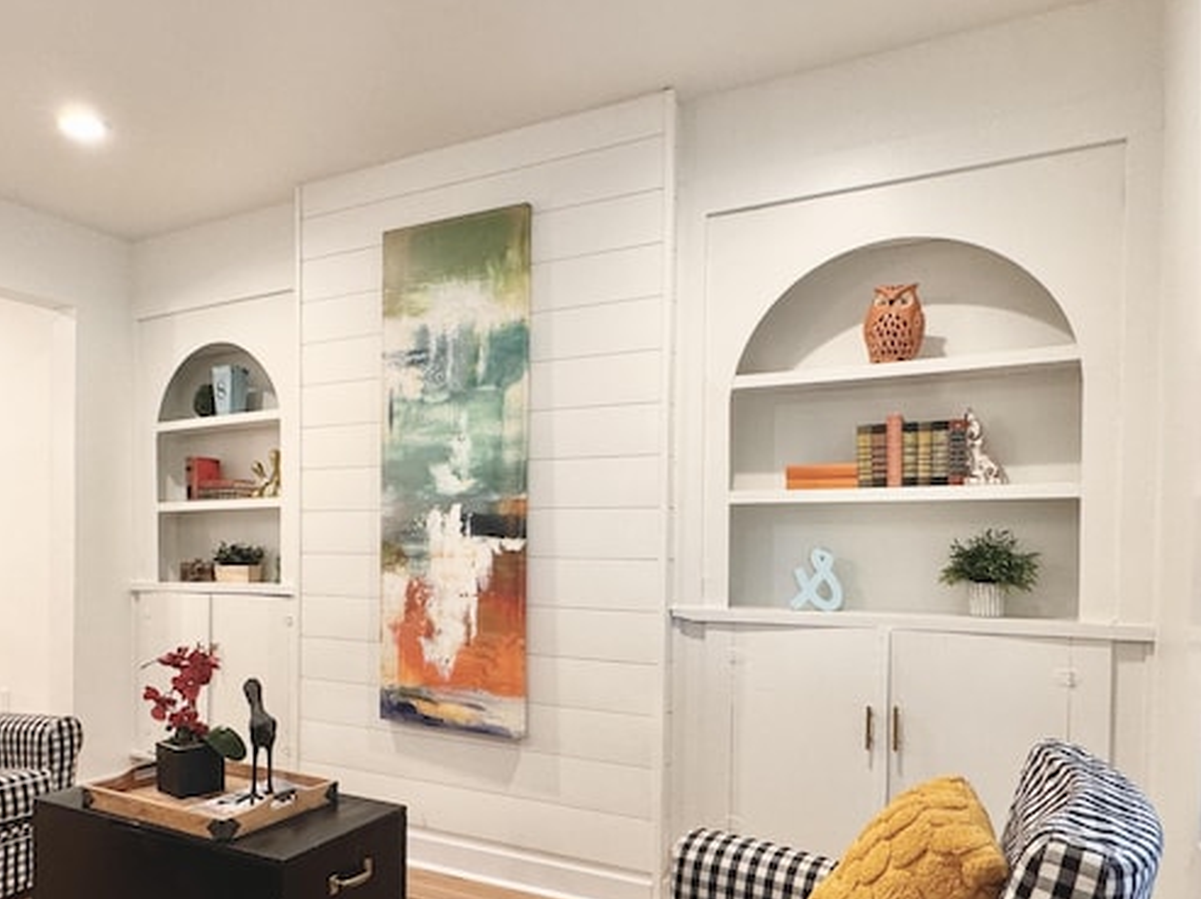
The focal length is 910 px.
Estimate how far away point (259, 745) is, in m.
2.318
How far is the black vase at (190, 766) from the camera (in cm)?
236.3
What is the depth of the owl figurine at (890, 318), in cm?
279.7
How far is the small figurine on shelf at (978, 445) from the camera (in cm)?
274.8
